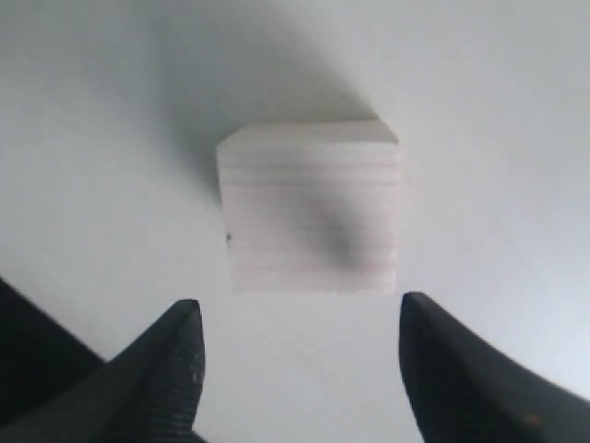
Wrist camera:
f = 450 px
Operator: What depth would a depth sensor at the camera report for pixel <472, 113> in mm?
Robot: approximately 167 millimeters
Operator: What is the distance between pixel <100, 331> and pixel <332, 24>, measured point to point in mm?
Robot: approximately 167 millimeters
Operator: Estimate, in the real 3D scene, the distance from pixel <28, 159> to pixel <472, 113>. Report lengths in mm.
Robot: approximately 173 millimeters
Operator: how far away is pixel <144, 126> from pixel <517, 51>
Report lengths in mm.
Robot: approximately 138 millimeters
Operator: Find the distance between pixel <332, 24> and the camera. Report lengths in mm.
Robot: approximately 159 millimeters
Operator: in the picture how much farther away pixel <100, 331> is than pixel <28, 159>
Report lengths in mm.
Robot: approximately 28 millimeters
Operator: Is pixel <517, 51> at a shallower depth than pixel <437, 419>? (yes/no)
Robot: no
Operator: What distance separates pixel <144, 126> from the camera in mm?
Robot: approximately 176 millimeters
